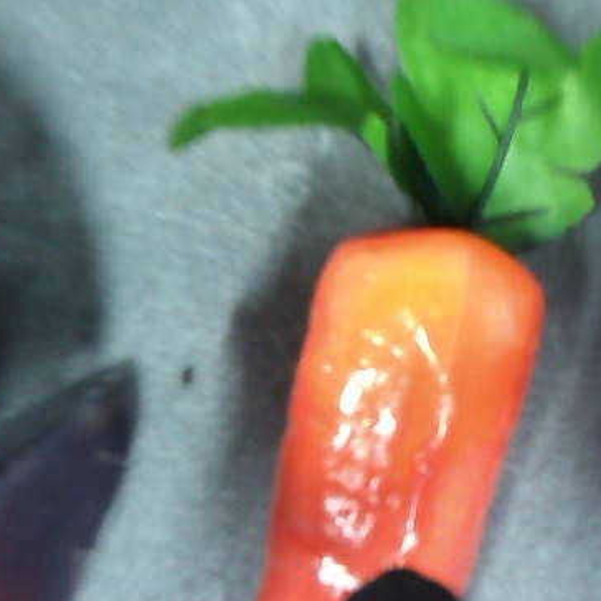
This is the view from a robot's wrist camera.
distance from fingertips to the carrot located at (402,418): 22 mm
